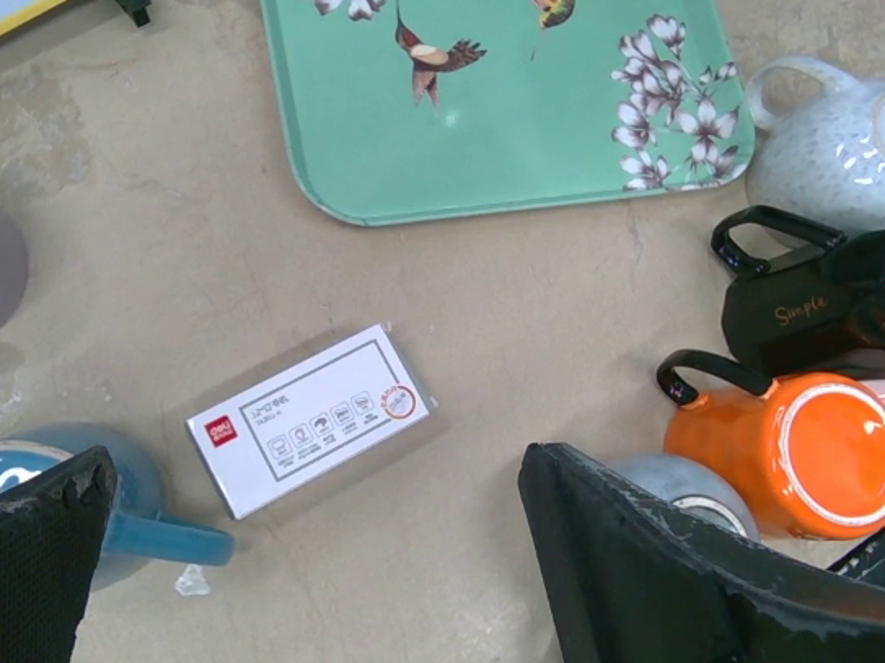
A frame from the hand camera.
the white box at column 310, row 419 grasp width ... 5.6 cm
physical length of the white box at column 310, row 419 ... 11.4 cm
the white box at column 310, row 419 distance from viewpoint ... 35.1 cm
